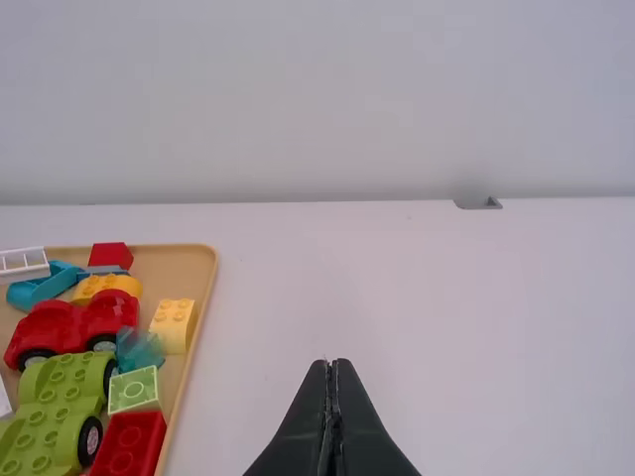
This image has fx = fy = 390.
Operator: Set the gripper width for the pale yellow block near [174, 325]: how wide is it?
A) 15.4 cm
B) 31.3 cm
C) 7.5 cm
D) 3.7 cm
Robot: D
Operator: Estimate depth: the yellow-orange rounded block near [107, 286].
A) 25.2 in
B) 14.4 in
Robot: B
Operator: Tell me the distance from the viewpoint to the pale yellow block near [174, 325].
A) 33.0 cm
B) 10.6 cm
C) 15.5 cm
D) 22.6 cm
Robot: A
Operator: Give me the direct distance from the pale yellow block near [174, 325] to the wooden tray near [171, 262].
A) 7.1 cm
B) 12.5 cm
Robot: B
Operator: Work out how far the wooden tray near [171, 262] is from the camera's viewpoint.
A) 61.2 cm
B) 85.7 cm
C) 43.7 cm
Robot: C
